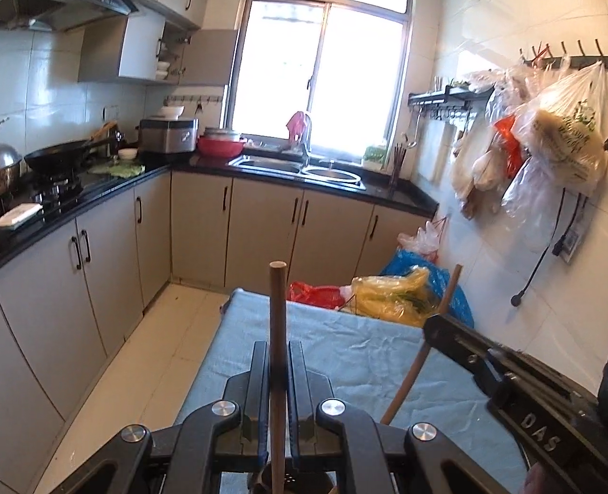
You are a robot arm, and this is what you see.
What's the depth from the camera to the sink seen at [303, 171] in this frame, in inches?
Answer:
64
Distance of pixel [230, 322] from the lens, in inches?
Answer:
21
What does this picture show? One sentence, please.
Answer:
A gripper holds an upright wooden stick over a table covered with a light blue cloth in a kitchen.
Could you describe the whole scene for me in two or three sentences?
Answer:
This is a kitchen with pale cabinets and a dark counter running along the left and back, with a sink under a bright window and a wok on the stove. Plastic bags hang from hooks on the right wall, and more colorful bags sit behind a table covered in light blue cloth. In front, a black gripper holds a wooden stick upright, and another stick leans to its right.
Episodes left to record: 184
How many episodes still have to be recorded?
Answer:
184 episodes
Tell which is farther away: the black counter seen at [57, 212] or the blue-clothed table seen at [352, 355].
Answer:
black counter
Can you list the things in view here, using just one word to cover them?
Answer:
Kitchenware
